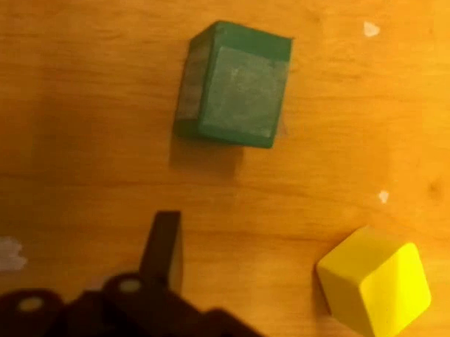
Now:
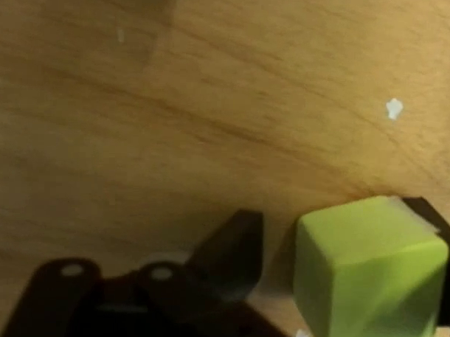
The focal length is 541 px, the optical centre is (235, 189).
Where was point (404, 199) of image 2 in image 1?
hidden
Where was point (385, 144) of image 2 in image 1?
[385, 219]
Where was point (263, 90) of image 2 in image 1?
[302, 208]
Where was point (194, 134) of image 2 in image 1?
[267, 246]
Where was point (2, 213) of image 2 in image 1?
hidden
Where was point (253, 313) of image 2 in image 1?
on the gripper
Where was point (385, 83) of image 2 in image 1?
[374, 183]
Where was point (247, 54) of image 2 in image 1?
[287, 189]
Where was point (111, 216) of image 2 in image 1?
hidden
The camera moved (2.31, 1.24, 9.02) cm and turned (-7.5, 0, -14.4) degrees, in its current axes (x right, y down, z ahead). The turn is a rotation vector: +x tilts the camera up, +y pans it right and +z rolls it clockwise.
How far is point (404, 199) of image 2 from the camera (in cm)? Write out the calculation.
Match in image 1: hidden, so can't triangulate
Depth by eye: about 17.0 cm
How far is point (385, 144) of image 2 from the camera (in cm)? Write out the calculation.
Match in image 1: (385, 219)
Lens distortion: small
With the camera's turn undone = (385, 219) rotated by (7.5, 0, 14.4) degrees = (381, 185)
Parallax in y = 185 - 144 = 41 px
Pixels from centre = 185 - 189 = -4 px
Depth = (focal length * move down - pixels from centre * move ahead) / parallax = (541 * 1.24 - (-4) * 9.02) / 41 = (670.84 - (-36.08)) / 41 = 706.92 / 41 = 17.2 cm
